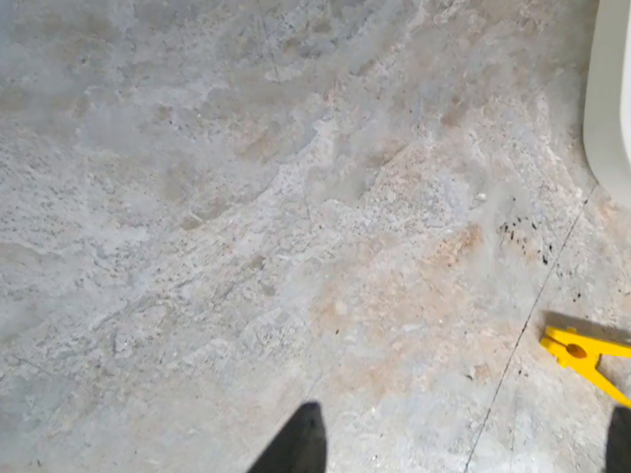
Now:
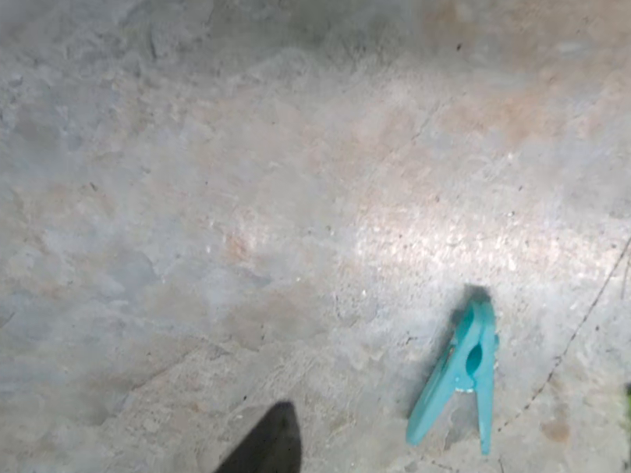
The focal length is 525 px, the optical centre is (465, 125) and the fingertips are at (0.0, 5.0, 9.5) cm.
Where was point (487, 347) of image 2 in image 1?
out of view
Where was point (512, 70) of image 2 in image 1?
[374, 345]
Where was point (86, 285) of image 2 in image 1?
out of view
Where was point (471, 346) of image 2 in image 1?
out of view
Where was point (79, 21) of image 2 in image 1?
[62, 329]
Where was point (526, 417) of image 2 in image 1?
out of view
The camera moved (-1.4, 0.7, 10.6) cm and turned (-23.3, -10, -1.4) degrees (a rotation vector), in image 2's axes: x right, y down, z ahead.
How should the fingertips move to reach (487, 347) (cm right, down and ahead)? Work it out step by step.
Match in image 1: out of view, so can't triangulate
Depth ~ 18.5 cm
Right of the camera ~ 0.8 cm
Down from the camera ~ 7.3 cm
Offset = (right, down, depth) - fingertips = (0.8, 7.3, 18.5) - (0.0, 5.0, 9.5) = (0.8, 2.3, 9.0) cm
Between the fingers? no
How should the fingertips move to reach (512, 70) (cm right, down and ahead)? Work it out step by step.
Match in image 1: (374, 345)
Lens distortion: small, but non-square pixels can throw off triangulation
Depth ~ 17.2 cm
Right of the camera = (x - centre x) * depth / focal length = (512 - 465) * 17.2 / 525 = 1.5 cm
Down from the camera = (y - centre y) * depth / focal length = (70 - 125) * 17.2 / 525 = -1.8 cm
Offset = (right, down, depth) - fingertips = (1.5, -1.8, 17.2) - (0.0, 5.0, 9.5) = (1.5, -6.8, 7.7) cm
Between the fingers? no
